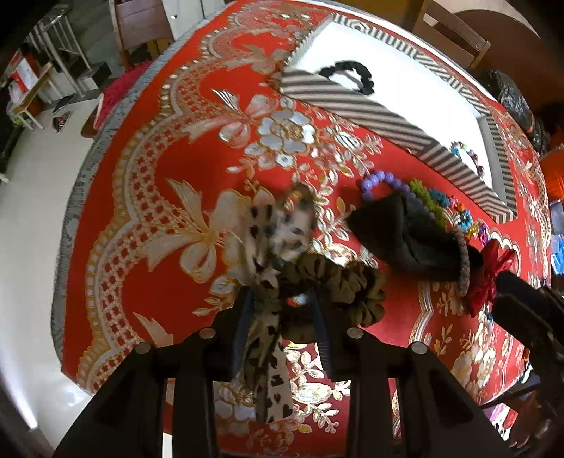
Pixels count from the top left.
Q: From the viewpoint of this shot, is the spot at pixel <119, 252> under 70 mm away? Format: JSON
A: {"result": false}
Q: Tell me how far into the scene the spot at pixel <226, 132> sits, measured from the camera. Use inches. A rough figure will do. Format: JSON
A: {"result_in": 6}
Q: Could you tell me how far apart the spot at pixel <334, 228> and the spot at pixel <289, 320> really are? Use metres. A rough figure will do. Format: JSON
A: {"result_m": 0.07}
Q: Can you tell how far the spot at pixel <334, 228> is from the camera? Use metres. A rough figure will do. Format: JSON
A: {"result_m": 0.15}
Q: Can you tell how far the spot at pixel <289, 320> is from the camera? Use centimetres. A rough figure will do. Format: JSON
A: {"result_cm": 13}
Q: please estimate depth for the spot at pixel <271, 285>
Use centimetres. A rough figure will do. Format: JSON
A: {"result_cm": 12}
